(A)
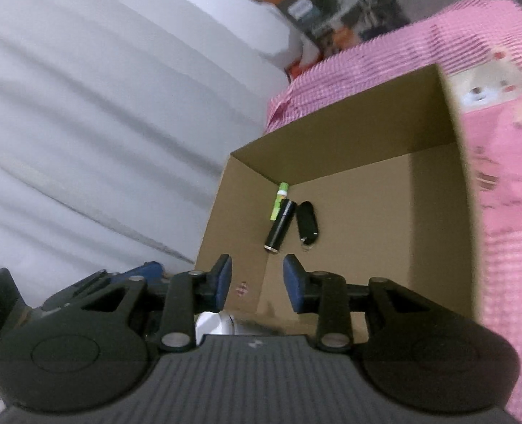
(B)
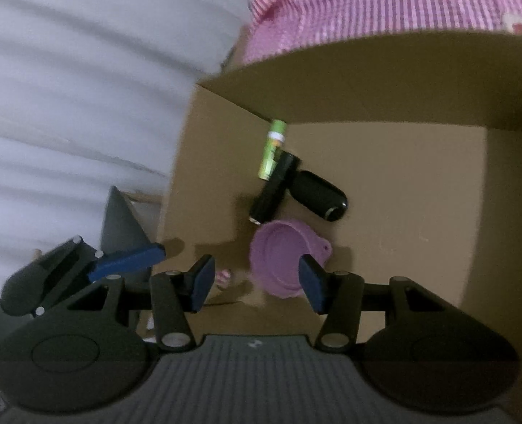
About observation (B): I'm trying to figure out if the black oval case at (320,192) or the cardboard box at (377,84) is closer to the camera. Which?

cardboard box

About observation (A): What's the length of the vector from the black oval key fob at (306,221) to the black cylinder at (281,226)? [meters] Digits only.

0.049

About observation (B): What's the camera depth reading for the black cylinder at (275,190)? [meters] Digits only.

0.290

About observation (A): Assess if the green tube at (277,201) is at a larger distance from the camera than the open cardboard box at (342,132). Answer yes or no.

yes

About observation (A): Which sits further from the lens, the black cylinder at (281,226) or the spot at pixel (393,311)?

black cylinder at (281,226)

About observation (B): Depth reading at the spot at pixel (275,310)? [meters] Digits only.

0.293

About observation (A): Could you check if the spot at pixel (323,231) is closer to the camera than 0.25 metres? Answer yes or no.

no

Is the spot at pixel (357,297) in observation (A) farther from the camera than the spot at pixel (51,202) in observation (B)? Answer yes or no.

no

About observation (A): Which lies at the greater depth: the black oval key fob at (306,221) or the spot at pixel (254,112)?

spot at pixel (254,112)

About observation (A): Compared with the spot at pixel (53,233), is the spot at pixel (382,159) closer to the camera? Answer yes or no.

yes

